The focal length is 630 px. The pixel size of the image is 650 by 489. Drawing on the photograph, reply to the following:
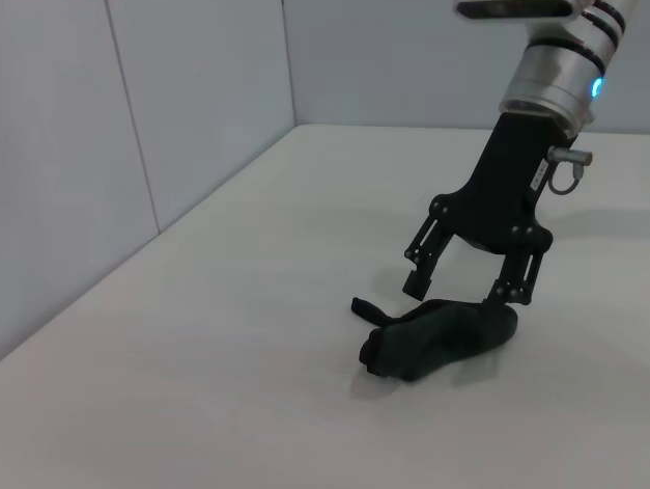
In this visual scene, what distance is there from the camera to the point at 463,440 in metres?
0.41

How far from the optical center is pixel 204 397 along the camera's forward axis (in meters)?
0.46

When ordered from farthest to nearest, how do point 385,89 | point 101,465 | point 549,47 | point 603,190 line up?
point 385,89, point 603,190, point 549,47, point 101,465

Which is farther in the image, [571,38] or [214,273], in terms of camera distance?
[214,273]

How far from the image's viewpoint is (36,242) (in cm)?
53.7

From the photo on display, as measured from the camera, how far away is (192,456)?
0.41 metres

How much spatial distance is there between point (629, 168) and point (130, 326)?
60.2 cm

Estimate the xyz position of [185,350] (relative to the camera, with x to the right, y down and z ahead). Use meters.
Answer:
(-0.112, 0.085, 0.507)

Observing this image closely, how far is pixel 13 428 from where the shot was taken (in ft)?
1.45

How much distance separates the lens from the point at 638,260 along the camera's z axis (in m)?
0.59

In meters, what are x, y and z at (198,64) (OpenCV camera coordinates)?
(-0.144, -0.204, 0.721)

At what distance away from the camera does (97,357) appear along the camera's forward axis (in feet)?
1.66

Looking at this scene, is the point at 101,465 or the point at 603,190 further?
the point at 603,190

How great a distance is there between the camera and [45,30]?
510mm

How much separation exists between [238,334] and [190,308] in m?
0.07

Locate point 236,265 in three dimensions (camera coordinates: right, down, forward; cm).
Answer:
(-8.7, 2.1, 62.2)

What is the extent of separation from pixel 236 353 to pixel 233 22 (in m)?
0.46

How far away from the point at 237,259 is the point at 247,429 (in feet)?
0.78

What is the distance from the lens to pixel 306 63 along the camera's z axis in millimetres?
943

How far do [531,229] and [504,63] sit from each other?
0.48 metres

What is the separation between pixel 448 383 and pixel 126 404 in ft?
0.76

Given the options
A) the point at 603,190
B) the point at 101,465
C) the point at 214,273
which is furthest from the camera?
the point at 603,190

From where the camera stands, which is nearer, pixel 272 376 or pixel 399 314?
pixel 272 376
